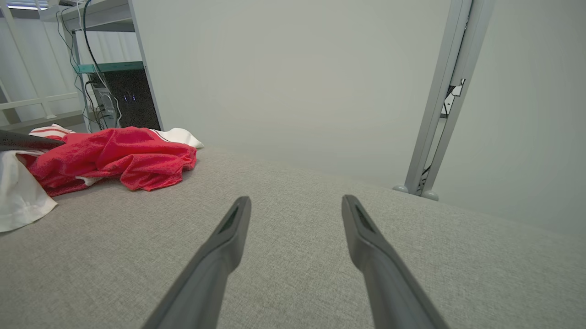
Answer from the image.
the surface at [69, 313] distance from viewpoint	150 mm
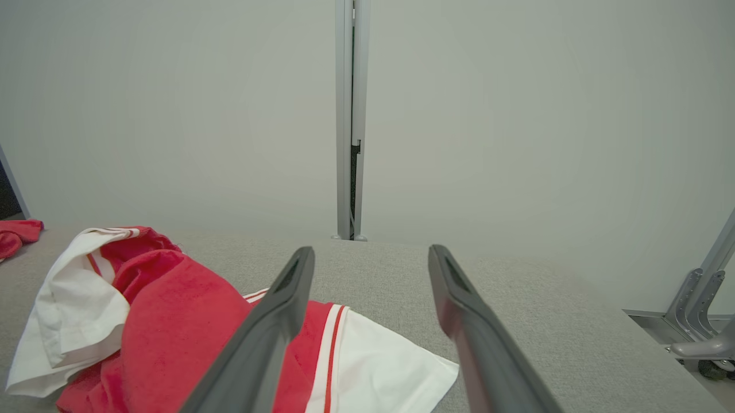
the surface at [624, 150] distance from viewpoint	640 mm
